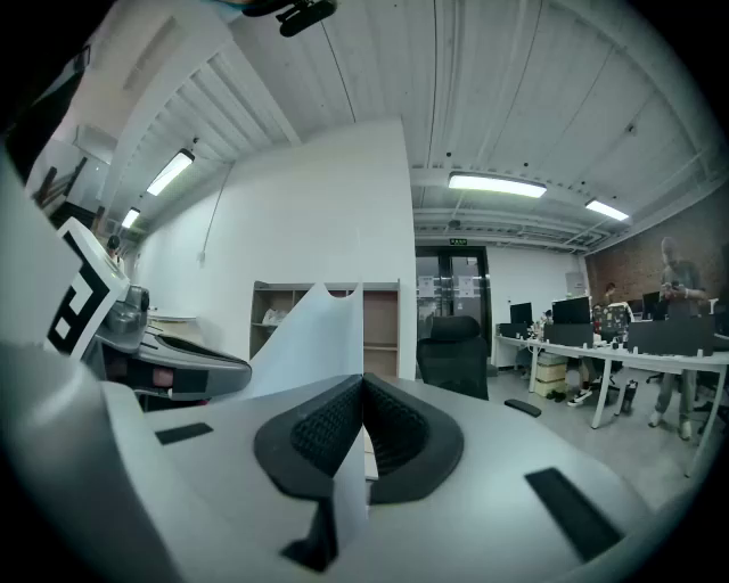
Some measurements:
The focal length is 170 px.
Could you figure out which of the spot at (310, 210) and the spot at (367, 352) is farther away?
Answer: the spot at (310, 210)
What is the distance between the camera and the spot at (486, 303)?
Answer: 124.2 inches
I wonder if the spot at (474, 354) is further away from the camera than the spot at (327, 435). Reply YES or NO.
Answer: YES
